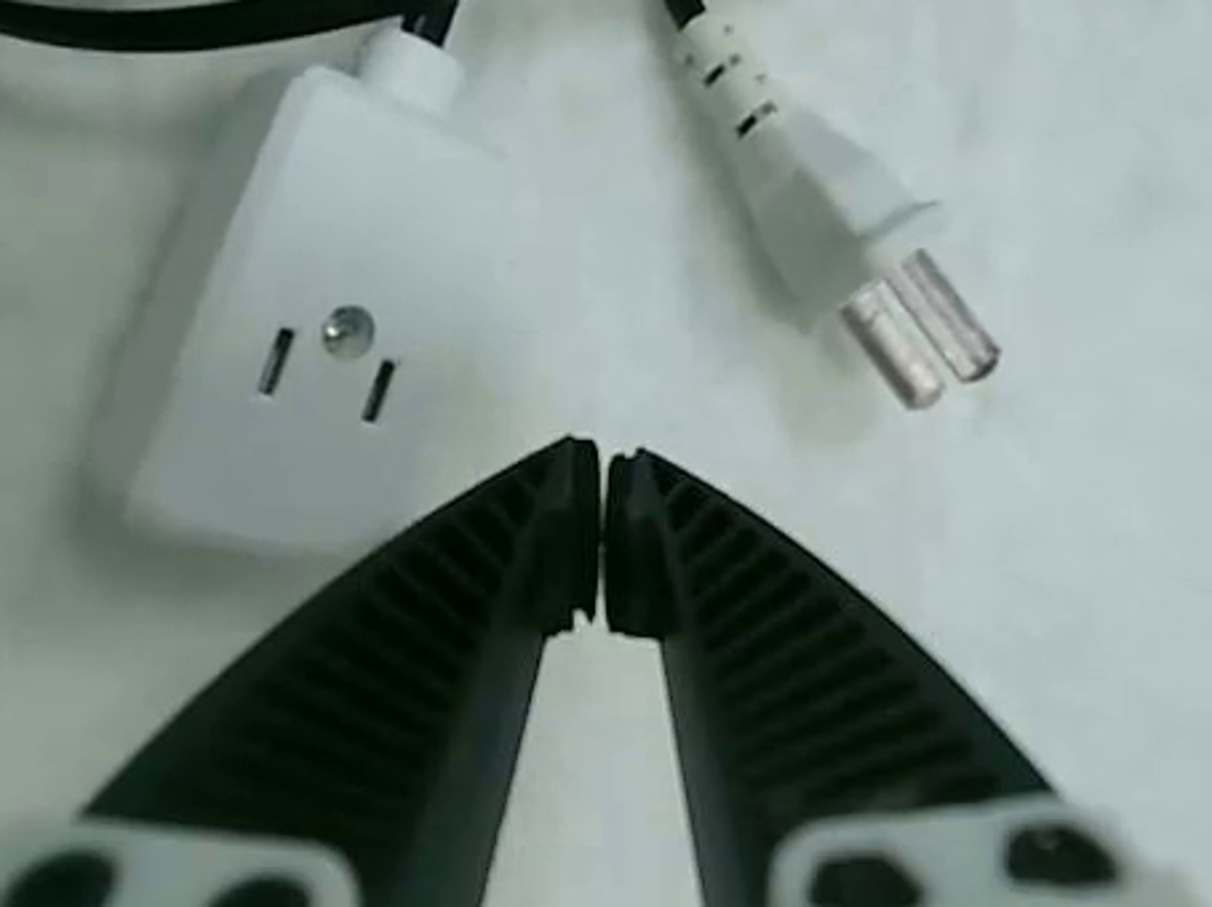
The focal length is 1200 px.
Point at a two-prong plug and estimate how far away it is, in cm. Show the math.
Pixel: (844, 233)
Edge pixels: (749, 48), (941, 390)
Span in pixels = √((941 - 749)² + (390 - 48)²) = 392 px
Actual span ≈ 4.5 cm
Depth = focal length · actual span / span in pixels = 1200 · 4.5 / 392 = 13.8 cm
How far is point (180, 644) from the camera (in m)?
0.142
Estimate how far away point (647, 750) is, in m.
0.149
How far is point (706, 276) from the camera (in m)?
0.148
